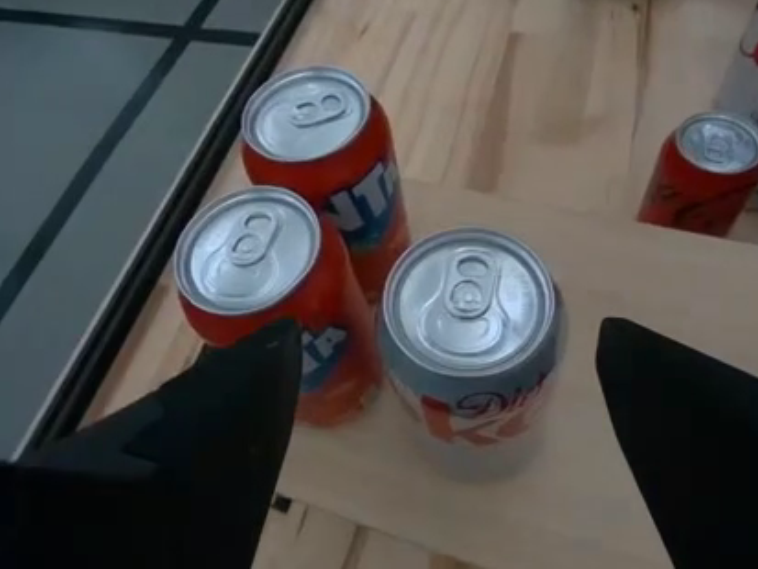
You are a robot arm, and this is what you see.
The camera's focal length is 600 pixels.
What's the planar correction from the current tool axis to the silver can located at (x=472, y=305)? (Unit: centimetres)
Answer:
The gripper should go 1.2 centimetres to the right and 2.5 centimetres down.
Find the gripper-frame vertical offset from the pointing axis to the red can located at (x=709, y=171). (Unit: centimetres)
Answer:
In the gripper's own frame, the vertical correction needed to align with the red can located at (x=709, y=171) is 3.0 centimetres down.
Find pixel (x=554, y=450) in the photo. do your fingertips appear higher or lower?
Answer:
In the photo, the fingertips appear higher than pixel (x=554, y=450).
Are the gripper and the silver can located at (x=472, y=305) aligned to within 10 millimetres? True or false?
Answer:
false
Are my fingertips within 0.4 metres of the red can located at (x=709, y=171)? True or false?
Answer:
true
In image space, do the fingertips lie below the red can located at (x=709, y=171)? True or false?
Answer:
True.
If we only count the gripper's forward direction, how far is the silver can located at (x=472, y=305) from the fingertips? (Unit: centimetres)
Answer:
That'd be 6.9 centimetres.
